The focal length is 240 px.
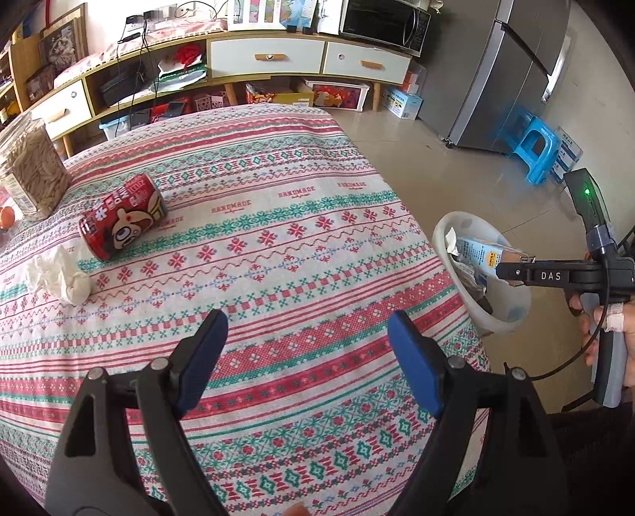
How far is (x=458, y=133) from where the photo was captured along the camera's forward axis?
991mm

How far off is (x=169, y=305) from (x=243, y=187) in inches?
5.67

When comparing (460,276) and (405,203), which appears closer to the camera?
(460,276)

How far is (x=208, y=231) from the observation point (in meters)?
0.214

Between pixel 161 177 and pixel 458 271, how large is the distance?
0.364 metres

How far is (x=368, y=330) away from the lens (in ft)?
0.591

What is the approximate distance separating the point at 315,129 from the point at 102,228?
32.2 centimetres

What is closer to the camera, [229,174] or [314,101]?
[229,174]

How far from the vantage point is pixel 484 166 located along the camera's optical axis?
108.1 centimetres

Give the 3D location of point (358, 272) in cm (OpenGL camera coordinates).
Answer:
(4.4, -1.9, -20.9)

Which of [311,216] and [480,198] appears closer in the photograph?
[311,216]

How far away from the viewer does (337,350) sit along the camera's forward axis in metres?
0.168

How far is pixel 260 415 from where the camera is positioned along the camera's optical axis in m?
0.136

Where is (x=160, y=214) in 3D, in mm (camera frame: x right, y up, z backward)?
(-137, 33, -198)

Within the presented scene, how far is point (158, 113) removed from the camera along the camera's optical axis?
2.442 ft

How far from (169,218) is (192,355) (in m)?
0.185

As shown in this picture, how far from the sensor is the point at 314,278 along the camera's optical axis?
202mm

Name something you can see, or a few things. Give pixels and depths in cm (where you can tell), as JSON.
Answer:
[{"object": "crumpled tissue", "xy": [60, 278]}, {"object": "red can", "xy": [123, 216], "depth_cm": 16.6}, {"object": "desk", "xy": [302, 222], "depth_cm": 23.3}]
